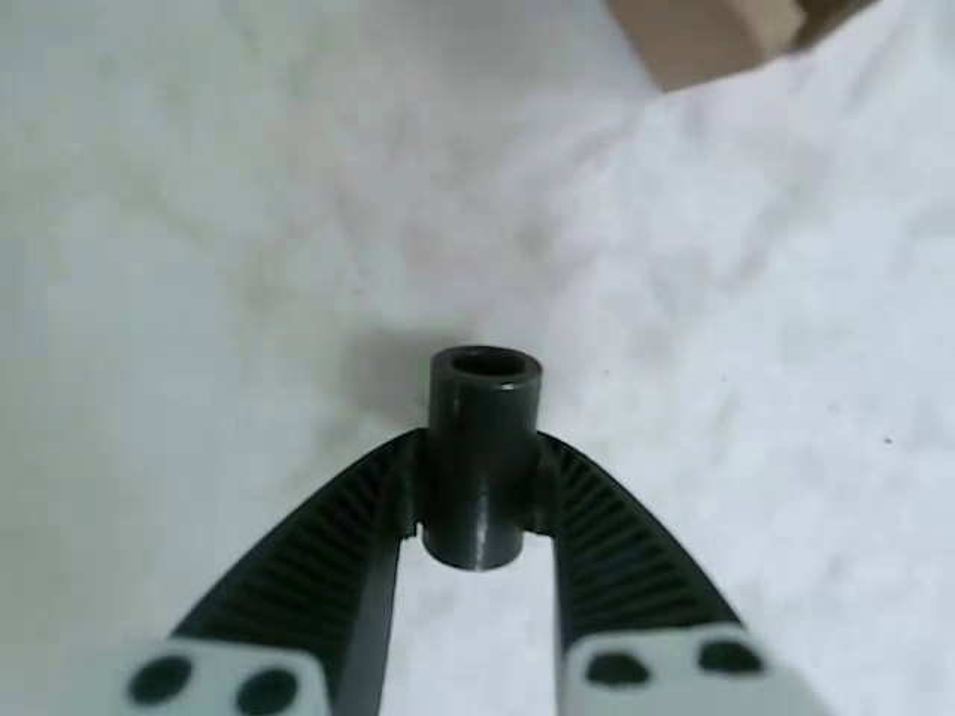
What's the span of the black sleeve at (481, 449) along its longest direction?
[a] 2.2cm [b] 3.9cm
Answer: [b] 3.9cm
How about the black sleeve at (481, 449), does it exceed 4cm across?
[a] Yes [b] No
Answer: [b] No
